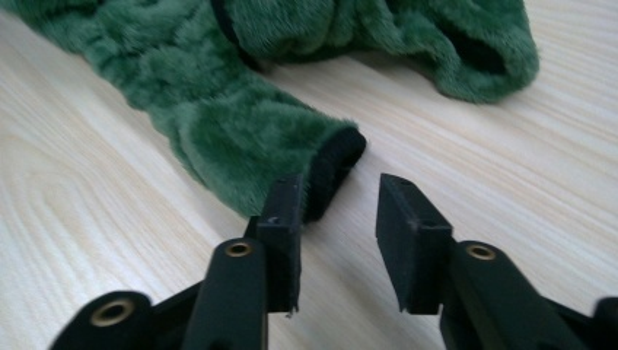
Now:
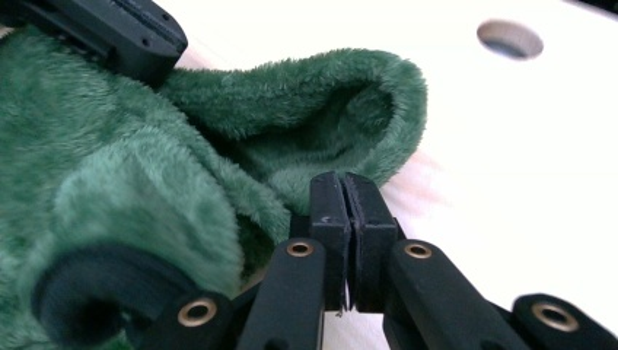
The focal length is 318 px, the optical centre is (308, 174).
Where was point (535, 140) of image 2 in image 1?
out of view
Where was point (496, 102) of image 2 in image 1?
out of view
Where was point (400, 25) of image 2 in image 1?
out of view
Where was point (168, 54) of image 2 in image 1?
moved
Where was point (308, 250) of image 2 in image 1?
on the gripper
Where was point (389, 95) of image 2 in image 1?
out of view
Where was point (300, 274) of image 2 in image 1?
on the gripper
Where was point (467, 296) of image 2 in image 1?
on the gripper
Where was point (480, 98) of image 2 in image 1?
out of view
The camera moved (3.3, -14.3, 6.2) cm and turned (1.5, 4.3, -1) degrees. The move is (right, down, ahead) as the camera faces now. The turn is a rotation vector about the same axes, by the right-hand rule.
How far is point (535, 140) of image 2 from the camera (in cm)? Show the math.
Match in image 1: out of view, so can't triangulate
Depth by eye: about 19.4 cm
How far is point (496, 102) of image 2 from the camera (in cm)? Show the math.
Match in image 1: out of view, so can't triangulate
Depth by eye: about 21.0 cm
